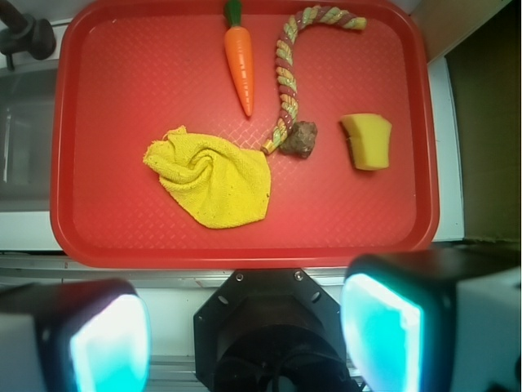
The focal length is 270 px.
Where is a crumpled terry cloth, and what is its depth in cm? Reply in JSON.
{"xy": [214, 178], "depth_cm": 26.7}
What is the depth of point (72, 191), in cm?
27.4
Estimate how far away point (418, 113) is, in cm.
28.3
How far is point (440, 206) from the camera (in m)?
0.294
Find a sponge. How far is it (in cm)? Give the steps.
Position in the image: (369, 140)
Edges: (366, 113), (366, 170)
Size in the image = 170 - 113 = 57 px
Real size ≈ 5.6 cm
Distance from the camera = focal length × real size / size in the image = 270 × 5.6 / 57 = 26.5 cm
